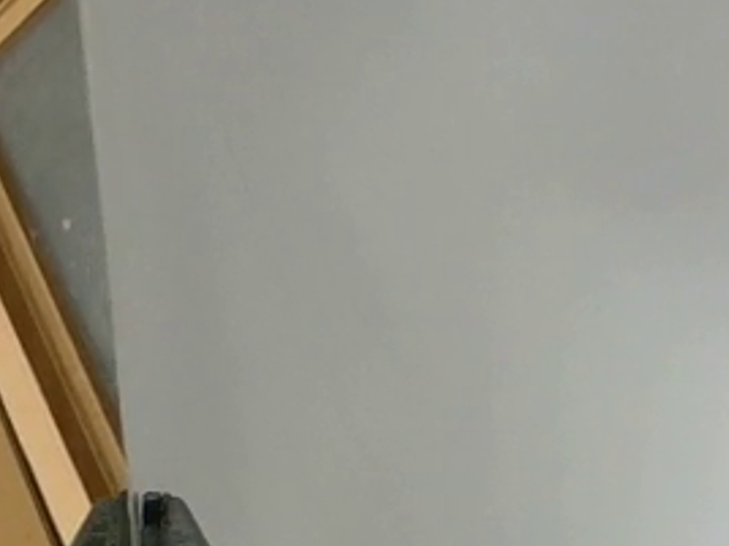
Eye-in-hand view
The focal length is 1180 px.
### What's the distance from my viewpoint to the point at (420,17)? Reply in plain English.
I'd estimate 0.248 metres.

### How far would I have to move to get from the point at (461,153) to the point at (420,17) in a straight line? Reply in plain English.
Somewhere around 0.029 metres.

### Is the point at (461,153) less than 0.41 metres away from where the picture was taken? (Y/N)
Y

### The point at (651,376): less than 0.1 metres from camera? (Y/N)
N

